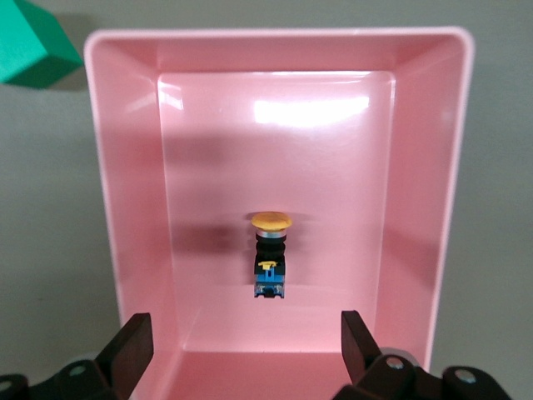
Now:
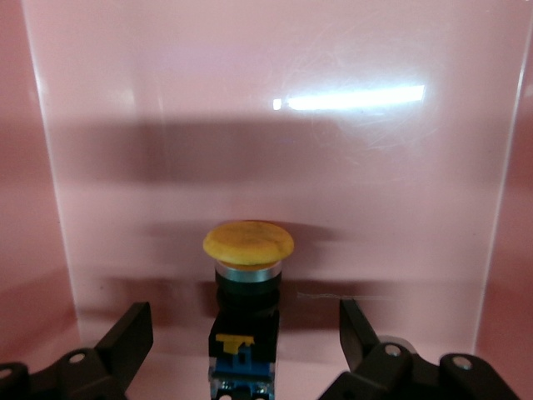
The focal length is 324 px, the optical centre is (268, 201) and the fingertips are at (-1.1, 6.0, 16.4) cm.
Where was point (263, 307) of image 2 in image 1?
[280, 248]
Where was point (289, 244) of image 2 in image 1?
[290, 221]
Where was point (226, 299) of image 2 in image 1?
[261, 246]
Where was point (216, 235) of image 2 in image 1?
[256, 215]
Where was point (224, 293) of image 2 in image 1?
[260, 243]
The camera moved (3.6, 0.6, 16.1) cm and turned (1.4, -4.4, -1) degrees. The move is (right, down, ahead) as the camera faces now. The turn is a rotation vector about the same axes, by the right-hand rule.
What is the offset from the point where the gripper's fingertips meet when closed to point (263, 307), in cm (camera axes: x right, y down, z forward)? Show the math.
In image 1: (280, 248)
Lens distortion: small
With the camera's turn undone = (280, 248) rotated by (-1.4, 4.4, 1) degrees = (304, 257)
Parallax in y = 257 - 307 = -50 px
Pixels from centre = 257 - 201 = 56 px
Depth = (focal length * move down - pixels from centre * move ahead) / parallax = (324 * 0.6 - 56 * 16.1) / (-50) = (194.4 - 901.6) / (-50) = -707.2 / (-50) = 14.1 cm
Right of the camera = (x - centre x) * depth / focal length = (263 - 268) * 14.1 / 324 = -0.2 cm
Down from the camera = (y - centre y) * depth / focal length = (307 - 201) * 14.1 / 324 = 4.6 cm
Offset = (right, down, depth) - fingertips = (-0.2, 4.6, 14.1) - (-1.1, 6.0, 16.4) = (0.9, -1.4, -2.3) cm
Between the fingers? maybe
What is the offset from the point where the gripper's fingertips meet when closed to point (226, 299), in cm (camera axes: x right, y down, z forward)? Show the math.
In image 1: (261, 246)
Lens distortion: small
With the camera's turn undone = (261, 246) rotated by (-1.4, 4.4, 1) degrees = (285, 254)
Parallax in x = 285 - 226 = 59 px
Pixels from centre = 285 - 268 = 17 px
Depth = (focal length * move right - pixels from centre * move ahead) / parallax = (324 * 3.6 - 17 * 16.1) / 59 = (1166.4 - 273.7) / 59 = 892.7 / 59 = 15.1 cm
Right of the camera = (x - centre x) * depth / focal length = (226 - 268) * 15.1 / 324 = -2.0 cm
Down from the camera = (y - centre y) * depth / focal length = (299 - 201) * 15.1 / 324 = 4.6 cm
Offset = (right, down, depth) - fingertips = (-2.0, 4.6, 15.1) - (-1.1, 6.0, 16.4) = (-0.9, -1.4, -1.3) cm
Between the fingers? maybe
